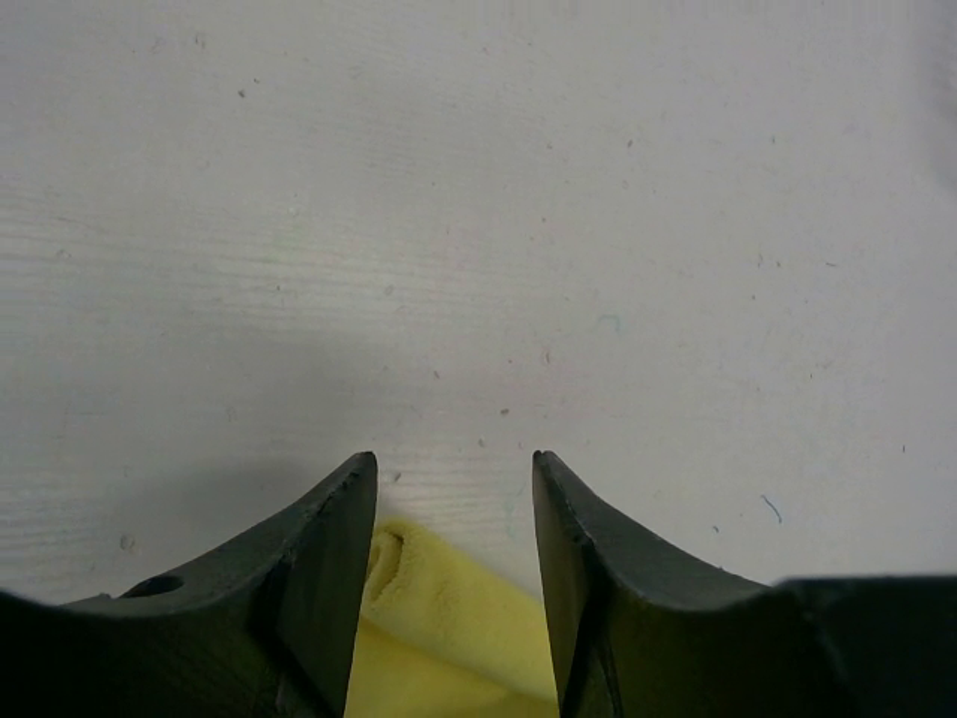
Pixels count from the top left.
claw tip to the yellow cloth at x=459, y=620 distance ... 75mm.
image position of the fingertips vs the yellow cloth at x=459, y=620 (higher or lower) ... Higher.
